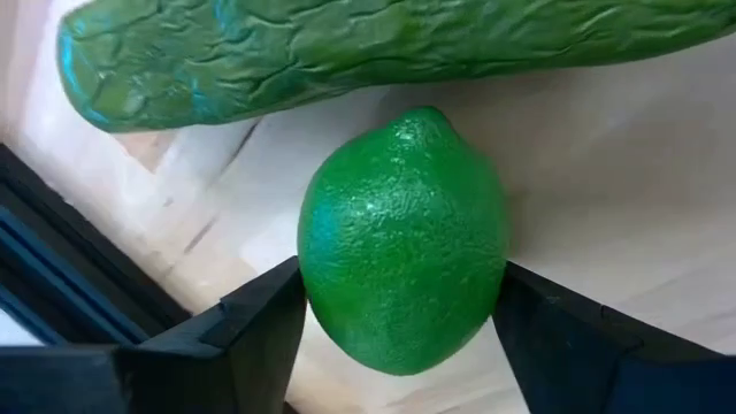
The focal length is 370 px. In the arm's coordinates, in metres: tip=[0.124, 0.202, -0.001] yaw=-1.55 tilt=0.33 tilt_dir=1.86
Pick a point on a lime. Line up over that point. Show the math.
Lime: pixel (401, 235)
Where the gripper would land: (404, 275)
Offset right in the picture ≈ 0.004 m
Offset up in the picture ≈ 0.027 m
Picture right, in the arm's axes = (cos(yaw), sin(yaw)) = (cos(-1.55), sin(-1.55)) = (0.021, -1.000)
Picture up, in the arm's axes = (-sin(yaw), cos(yaw)) = (1.000, 0.021)
Move = offset right × picture right + offset up × picture up = 0.004 × (0.021, -1.000) + 0.027 × (1.000, 0.021) = (0.027, -0.003) m
Goal = tip + move = (0.124, 0.202) + (0.027, -0.003) = (0.151, 0.199) m
Length of the move = √(0.027² + (-0.003)²) = 0.027 m
Lined up before moving (within 0.02 m)? 0.027 ≥ 0.02, so no
